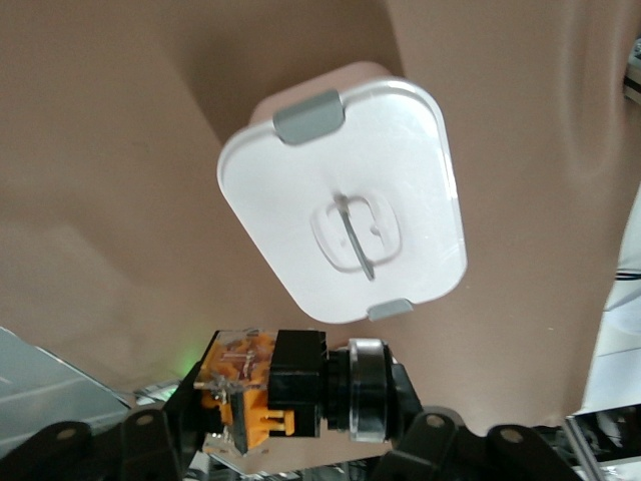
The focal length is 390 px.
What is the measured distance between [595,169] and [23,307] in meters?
1.037

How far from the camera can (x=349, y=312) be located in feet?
1.844

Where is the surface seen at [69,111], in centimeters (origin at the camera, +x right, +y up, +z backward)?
(-32.6, 17.1, -49.3)

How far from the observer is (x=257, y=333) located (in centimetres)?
14.9

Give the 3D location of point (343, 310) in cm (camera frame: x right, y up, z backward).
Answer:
(2.8, -9.4, -55.8)

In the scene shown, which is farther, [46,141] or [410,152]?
[46,141]

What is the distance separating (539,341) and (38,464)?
1043 millimetres

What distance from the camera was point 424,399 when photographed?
1110 mm

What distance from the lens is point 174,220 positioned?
24.51 inches

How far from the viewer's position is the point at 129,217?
612mm

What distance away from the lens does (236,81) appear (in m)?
0.482

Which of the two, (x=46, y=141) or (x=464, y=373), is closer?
(x=46, y=141)

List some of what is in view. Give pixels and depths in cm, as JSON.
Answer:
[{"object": "switch", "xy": [286, 391], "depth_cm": 12.2}, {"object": "white box", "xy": [345, 194], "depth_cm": 42.3}]

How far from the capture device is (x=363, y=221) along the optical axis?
17.78 inches

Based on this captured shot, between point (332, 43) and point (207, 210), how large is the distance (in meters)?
0.309

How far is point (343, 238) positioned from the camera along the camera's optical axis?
1.534 ft

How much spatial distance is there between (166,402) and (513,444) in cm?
10.2

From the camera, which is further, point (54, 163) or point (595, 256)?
point (595, 256)
